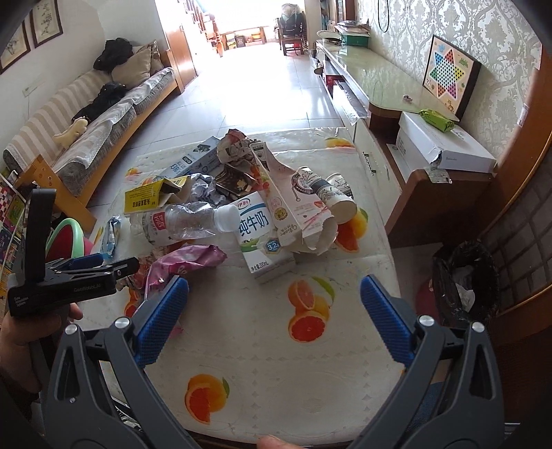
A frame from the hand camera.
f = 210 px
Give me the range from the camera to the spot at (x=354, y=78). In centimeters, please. approx. 72.6 centimeters
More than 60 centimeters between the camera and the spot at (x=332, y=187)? no
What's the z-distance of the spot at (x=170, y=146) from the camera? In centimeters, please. approx. 129.0 centimeters
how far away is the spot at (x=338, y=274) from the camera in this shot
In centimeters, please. approx. 24.6 centimeters
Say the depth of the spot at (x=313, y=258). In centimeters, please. approx. 26.2 centimeters
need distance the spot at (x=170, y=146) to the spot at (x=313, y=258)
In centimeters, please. approx. 138.8 centimeters
